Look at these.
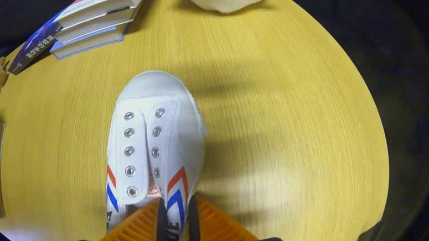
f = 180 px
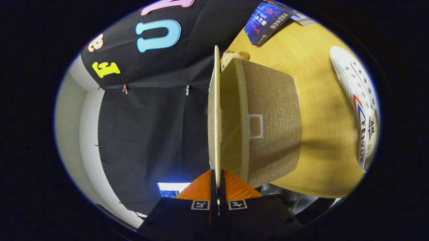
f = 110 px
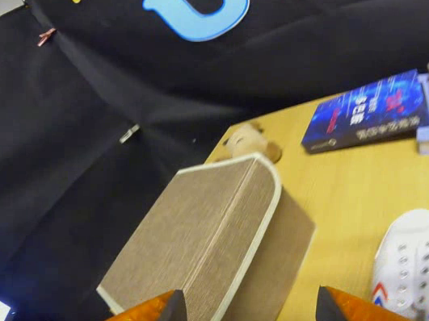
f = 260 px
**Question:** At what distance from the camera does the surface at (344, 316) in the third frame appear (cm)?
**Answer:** 8.8 cm.

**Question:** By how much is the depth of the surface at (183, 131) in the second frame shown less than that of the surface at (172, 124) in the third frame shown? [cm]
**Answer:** 15.4 cm.

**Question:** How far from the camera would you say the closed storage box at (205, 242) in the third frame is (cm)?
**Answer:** 25.4 cm.

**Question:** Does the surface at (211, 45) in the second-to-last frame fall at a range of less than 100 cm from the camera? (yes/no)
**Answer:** Yes.

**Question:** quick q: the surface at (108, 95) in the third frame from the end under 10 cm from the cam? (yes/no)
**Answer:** No.

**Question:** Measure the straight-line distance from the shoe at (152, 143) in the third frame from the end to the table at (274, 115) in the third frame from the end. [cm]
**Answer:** 12.7 cm.

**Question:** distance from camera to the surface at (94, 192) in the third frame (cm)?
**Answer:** 103.6 cm.

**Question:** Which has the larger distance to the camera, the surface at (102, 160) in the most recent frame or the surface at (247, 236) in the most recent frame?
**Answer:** The surface at (102, 160) in the most recent frame.

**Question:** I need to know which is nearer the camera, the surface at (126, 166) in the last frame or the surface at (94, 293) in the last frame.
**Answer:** The surface at (94, 293) in the last frame.

